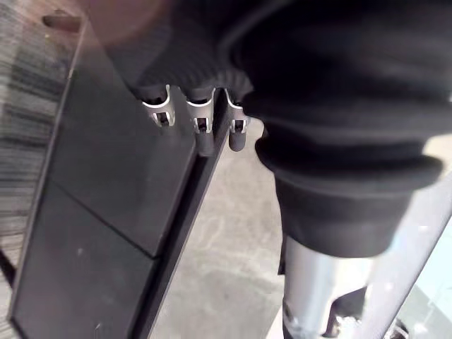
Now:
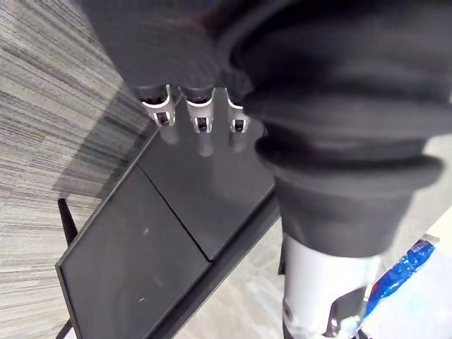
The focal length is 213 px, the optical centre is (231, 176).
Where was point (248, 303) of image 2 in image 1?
[205, 289]
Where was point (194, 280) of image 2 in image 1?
[145, 285]
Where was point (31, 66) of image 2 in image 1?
out of view
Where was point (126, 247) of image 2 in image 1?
[67, 275]
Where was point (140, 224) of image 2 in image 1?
[73, 245]
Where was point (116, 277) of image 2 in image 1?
[68, 311]
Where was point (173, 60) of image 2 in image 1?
on the gripper
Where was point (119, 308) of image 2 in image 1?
out of view
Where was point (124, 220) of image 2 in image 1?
[56, 247]
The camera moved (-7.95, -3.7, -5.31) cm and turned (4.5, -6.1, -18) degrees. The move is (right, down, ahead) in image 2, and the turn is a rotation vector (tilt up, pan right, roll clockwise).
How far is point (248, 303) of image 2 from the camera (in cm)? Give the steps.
Same point in image 1: (205, 289)
Lens distortion: small
With the camera's turn undone = (205, 289) rotated by (-4.5, 6.1, 18) degrees = (190, 298)
Disparity in x = 190 - 248 = -58 px
Pixels from centre = 190 - 231 = -41 px
Depth = (focal length * move right - pixels from centre * move ahead) / disparity = (213 * (-7.95) - (-41) * (-5.31)) / (-58) = (-1693.35 - 217.71) / (-58) = -1911.06 / (-58) = 32.9 cm
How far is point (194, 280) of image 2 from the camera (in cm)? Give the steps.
Same point in image 1: (145, 285)
Lens distortion: small
With the camera's turn undone = (145, 285) rotated by (-4.5, 6.1, 18) degrees = (136, 272)
Disparity in x = 136 - 194 = -58 px
Pixels from centre = 136 - 231 = -95 px
Depth = (focal length * move right - pixels from centre * move ahead) / disparity = (213 * (-7.95) - (-95) * (-5.31)) / (-58) = (-1693.35 - 504.45) / (-58) = -2197.8 / (-58) = 37.9 cm
